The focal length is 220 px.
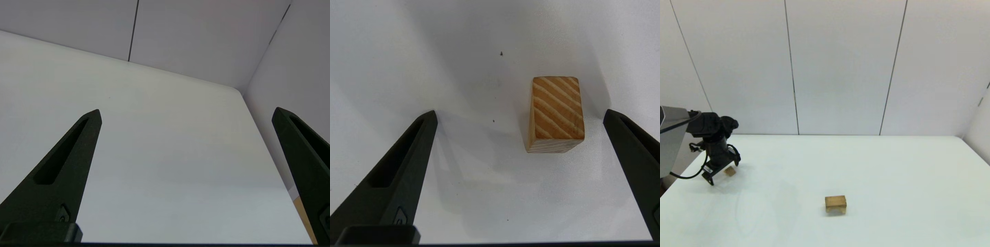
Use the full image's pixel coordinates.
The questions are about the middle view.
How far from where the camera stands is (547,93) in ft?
0.373

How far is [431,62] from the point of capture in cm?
11.8

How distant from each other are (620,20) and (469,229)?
171 millimetres

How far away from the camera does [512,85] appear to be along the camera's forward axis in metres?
0.123

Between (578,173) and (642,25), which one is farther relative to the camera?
(578,173)

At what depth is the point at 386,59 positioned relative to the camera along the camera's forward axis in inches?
4.62

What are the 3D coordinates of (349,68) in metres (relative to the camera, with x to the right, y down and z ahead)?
(-0.076, -0.028, 0.119)

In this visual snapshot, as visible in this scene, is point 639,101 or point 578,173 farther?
point 578,173

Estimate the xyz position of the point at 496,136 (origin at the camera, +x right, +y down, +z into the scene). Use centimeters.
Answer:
(0.1, 0.8, 13.7)

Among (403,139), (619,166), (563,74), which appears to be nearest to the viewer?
(403,139)

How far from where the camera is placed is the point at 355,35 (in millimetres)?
112

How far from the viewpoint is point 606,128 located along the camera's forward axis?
130 millimetres

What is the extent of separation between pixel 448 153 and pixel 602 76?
102mm

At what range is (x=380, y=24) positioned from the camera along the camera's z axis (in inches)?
4.33

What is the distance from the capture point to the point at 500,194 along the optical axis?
0.157 meters

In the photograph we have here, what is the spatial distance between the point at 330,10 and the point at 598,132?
0.156 metres

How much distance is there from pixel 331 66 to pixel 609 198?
0.194m
